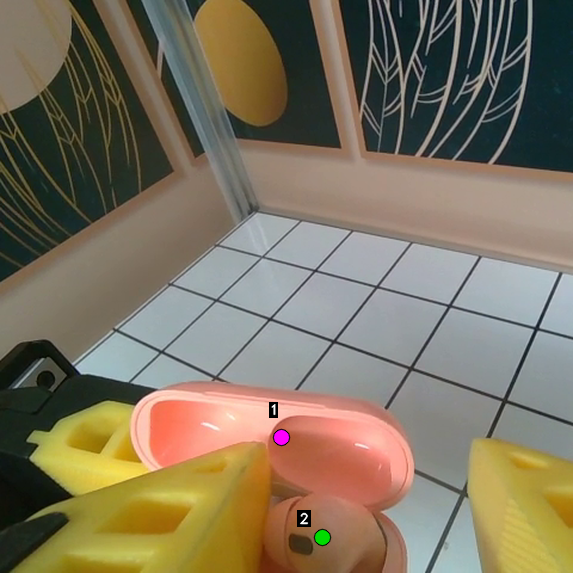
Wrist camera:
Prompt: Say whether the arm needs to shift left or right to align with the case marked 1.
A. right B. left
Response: B. left

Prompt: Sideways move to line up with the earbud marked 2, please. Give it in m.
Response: left: 0.008 m

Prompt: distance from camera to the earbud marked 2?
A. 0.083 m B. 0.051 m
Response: A. 0.083 m

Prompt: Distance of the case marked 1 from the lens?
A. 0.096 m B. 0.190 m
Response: A. 0.096 m

